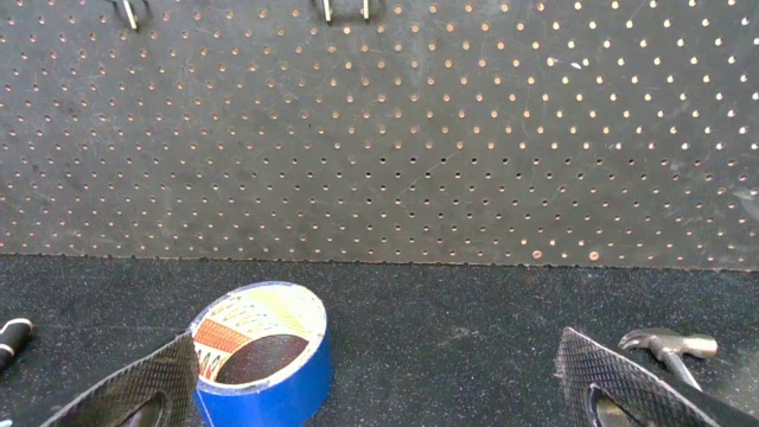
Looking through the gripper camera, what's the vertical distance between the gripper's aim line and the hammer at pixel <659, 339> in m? down: 0.127
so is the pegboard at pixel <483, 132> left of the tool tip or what Nope.
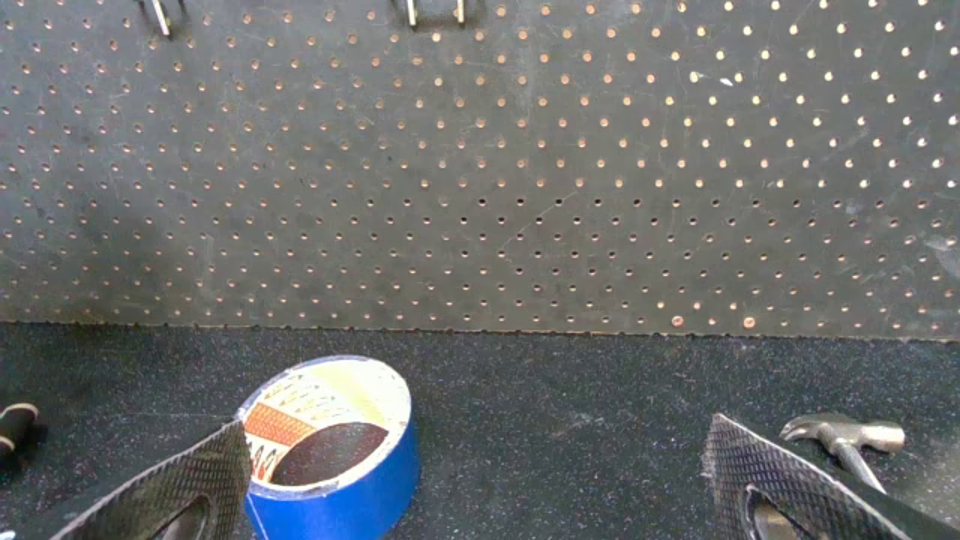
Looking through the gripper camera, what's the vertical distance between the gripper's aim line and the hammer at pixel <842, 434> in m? down: 0.128
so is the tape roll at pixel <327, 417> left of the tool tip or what Yep.
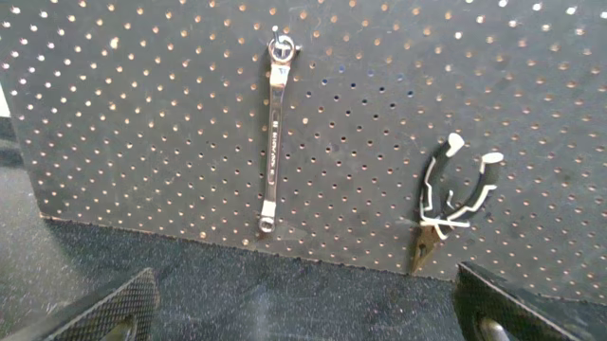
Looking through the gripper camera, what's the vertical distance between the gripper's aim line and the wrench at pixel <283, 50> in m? up: 0.049
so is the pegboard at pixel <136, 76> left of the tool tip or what Yep.
